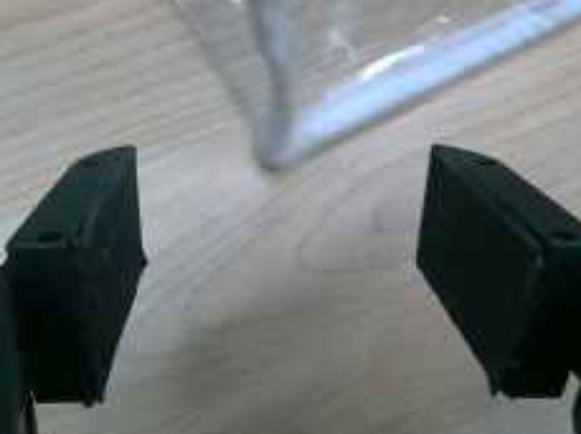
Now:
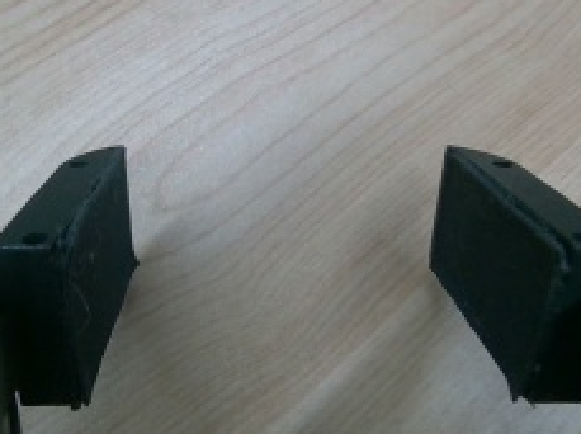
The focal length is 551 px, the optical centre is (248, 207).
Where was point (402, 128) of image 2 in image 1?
out of view
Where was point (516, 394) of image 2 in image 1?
on the gripper
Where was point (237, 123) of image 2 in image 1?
hidden
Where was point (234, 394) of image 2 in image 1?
[431, 395]
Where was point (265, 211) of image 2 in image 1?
hidden
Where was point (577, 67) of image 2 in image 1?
out of view
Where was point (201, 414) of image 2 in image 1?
[401, 405]
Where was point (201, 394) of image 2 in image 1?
[402, 388]
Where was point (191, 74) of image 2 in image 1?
[410, 126]
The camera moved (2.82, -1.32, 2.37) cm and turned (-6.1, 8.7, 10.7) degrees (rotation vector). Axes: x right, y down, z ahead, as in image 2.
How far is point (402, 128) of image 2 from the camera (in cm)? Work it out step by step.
Match in image 1: out of view, so can't triangulate
Depth by eye ≈ 12.2 cm
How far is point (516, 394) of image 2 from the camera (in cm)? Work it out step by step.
Match in image 1: it moves with the camera, so can't triangulate
Depth by eye ≈ 7.5 cm
